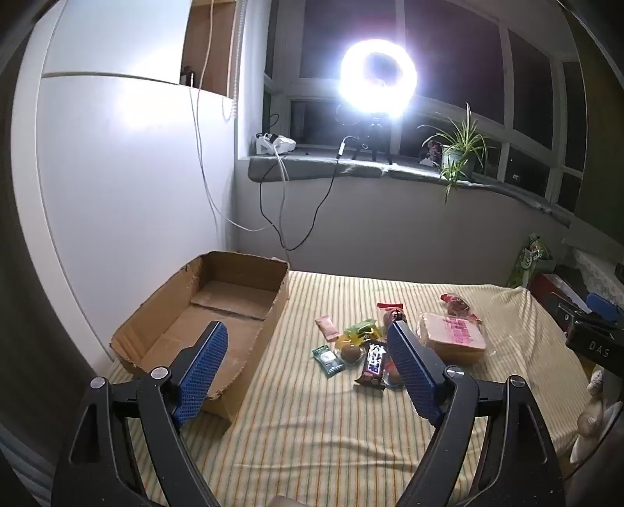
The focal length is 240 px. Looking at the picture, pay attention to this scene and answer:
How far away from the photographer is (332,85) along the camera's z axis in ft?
3.817

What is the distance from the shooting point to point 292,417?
0.723 feet

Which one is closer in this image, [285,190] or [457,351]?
[457,351]

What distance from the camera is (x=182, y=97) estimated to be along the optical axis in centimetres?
35.7

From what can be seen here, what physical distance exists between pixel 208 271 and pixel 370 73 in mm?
810

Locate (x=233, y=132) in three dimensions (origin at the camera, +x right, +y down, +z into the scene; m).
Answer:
(-0.231, -0.400, 0.653)

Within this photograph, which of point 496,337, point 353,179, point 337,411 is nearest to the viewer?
point 337,411

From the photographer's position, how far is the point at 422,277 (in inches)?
33.17

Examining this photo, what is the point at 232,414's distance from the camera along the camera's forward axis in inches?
7.99

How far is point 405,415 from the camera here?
0.717 ft

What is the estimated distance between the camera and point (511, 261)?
0.779 meters

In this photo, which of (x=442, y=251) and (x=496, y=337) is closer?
(x=496, y=337)

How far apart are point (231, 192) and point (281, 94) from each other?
910 millimetres

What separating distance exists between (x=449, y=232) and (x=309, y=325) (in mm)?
672

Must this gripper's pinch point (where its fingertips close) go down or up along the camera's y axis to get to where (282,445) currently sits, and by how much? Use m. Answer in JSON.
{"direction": "down", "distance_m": 0.154}

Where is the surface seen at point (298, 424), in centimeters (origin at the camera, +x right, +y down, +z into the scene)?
(-0.9, 17.7, 21.3)

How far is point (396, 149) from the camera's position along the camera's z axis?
131.5 centimetres

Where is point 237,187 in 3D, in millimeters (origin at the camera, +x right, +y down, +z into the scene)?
(-229, -235, 742)

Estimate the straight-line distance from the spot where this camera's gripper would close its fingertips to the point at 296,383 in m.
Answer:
0.177

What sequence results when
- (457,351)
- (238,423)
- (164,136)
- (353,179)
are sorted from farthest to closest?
(353,179)
(164,136)
(457,351)
(238,423)

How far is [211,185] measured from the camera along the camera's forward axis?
1.889 ft

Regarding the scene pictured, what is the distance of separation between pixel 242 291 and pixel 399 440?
0.341 meters

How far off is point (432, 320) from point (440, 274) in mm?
603

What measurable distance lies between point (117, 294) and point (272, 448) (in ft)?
0.997

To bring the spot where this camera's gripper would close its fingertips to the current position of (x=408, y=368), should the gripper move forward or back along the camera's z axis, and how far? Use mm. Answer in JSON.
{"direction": "back", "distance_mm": 48}

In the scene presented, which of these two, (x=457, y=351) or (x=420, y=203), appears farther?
(x=420, y=203)

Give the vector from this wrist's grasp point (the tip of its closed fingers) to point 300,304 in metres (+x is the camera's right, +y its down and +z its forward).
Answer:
(-0.012, 0.041, 0.271)
